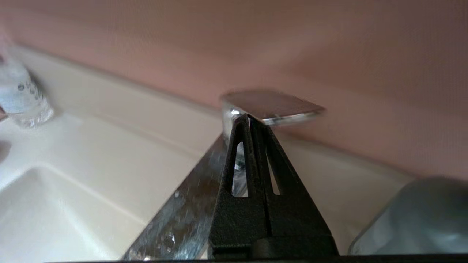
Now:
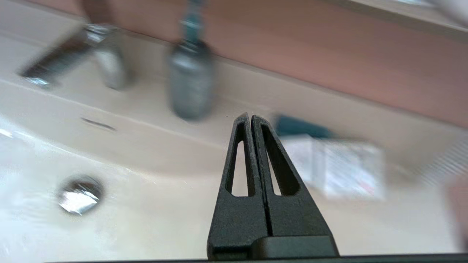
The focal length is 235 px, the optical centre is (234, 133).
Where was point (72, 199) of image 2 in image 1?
out of view
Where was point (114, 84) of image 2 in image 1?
hidden
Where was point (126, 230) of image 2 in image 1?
out of view
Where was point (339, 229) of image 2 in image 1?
out of view
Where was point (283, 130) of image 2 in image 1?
out of view
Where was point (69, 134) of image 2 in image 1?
out of view
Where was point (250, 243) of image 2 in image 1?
on the gripper
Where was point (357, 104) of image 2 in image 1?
out of view
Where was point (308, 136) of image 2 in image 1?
out of view
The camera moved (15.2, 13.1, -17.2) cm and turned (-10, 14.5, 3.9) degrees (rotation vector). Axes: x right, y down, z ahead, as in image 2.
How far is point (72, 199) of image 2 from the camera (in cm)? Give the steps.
Same point in image 1: out of view, so can't triangulate
Depth ≈ 40.8 cm
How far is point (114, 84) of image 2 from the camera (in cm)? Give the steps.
Same point in image 1: hidden, so can't triangulate
Depth ≈ 39.8 cm
